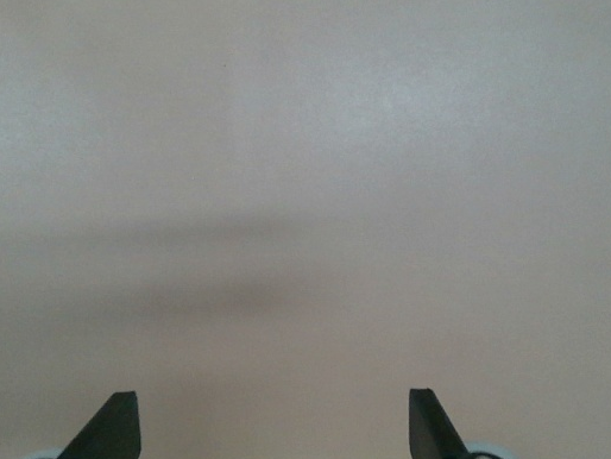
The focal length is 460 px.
> If you stretched a string from point x=36, y=19 straight to point x=353, y=213, how long would it be?
1. 18.8 inches
2. 11.4 inches
3. 6.9 inches
1.
> Next, the distance between point x=230, y=397 and point x=11, y=207.
1. 7.7 inches
2. 16.0 inches
2.
> Say how far point x=301, y=352 is from point x=4, y=20.
1. 11.9 inches
2. 86.2 inches
3. 23.1 inches
4. 44.6 inches
3.
> What depth does the camera see point x=101, y=150 at?
1. 24.0 inches
2. 115.2 inches
3. 52.5 inches
4. 10.9 inches
1.
> Is point x=301, y=352 less than 40 inches out from the lens?
1. No
2. Yes
2.
